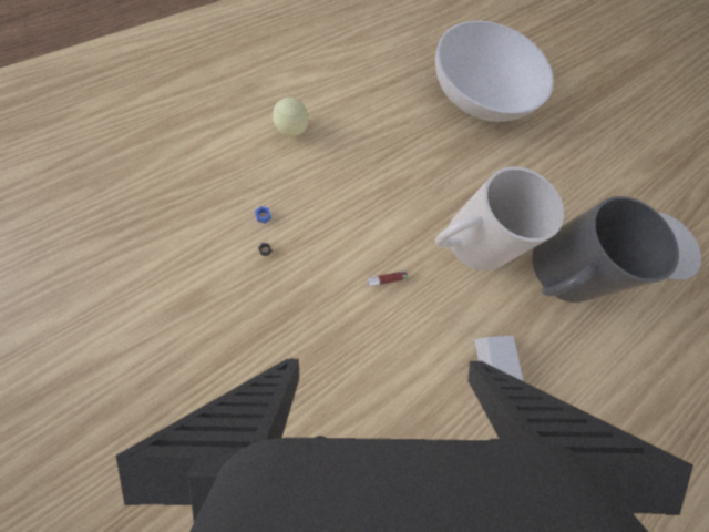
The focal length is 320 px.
| gripper tip distance to the nut at 259,212 | 0.285 m |
| end effector centering move for the ball | left: 0.087 m, then up: 0.152 m |
| TCP approach offset of the mug at 514,210 | 0.271 m |
